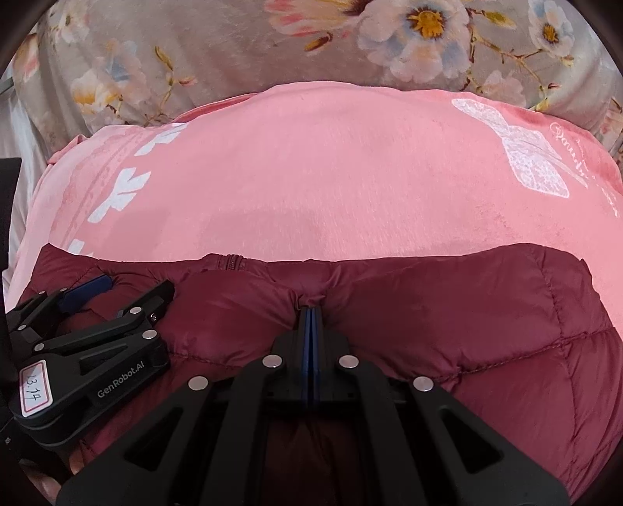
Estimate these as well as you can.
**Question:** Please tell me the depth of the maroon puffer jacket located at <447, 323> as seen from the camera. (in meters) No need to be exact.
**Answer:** 0.10

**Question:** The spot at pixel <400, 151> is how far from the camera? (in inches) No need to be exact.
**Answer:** 8

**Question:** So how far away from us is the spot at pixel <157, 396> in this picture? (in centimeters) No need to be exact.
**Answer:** 8

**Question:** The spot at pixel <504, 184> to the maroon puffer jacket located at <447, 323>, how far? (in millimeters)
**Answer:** 176

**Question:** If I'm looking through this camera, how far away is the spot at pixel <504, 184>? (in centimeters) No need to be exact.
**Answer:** 17

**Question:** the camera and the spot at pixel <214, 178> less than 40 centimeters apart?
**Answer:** yes

